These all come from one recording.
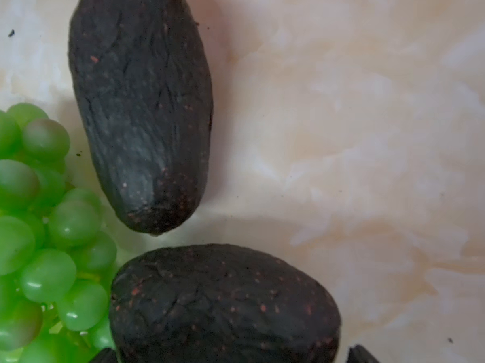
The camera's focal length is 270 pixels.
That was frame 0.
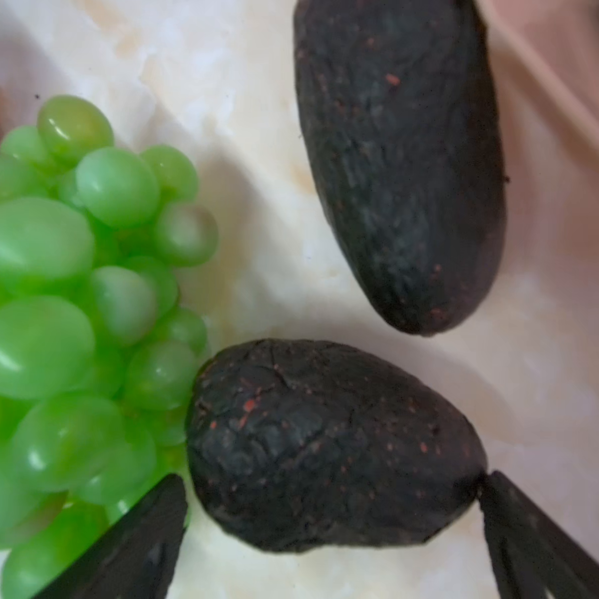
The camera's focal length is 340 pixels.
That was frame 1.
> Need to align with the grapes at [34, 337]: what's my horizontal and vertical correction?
Left 2 in, up 2 in.
